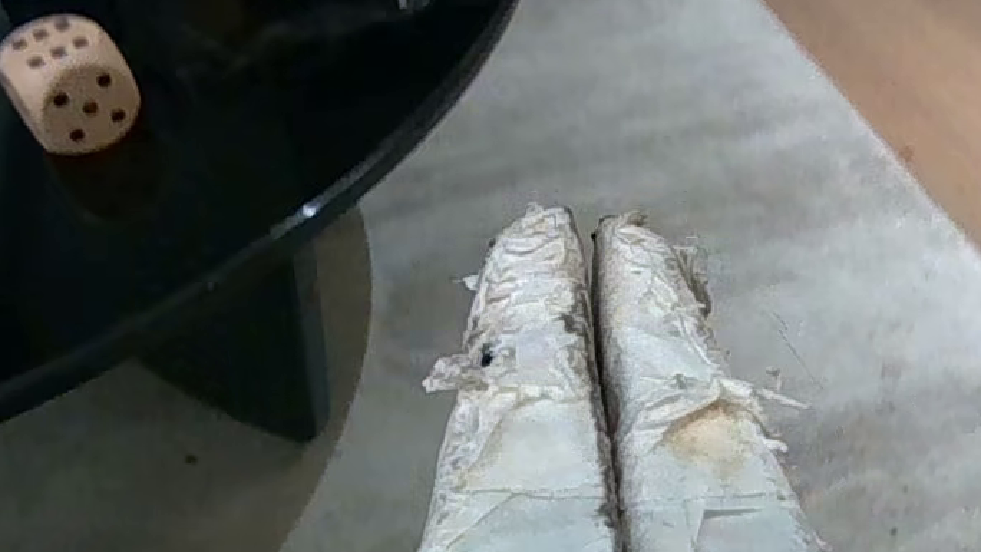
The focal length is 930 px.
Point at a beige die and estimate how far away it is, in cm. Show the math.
Location: (68, 83)
Edge pixels: (32, 20), (108, 147)
Apparent span = √((108 − 32)² + (147 − 20)²) = 148 px
True span ≈ 6.9 cm
Distance from the camera = focal length × true span / apparent span = 930 × 6.9 / 148 = 43.4 cm
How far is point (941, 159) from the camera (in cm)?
107.4
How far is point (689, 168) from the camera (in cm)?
107.6
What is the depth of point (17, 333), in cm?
38.8
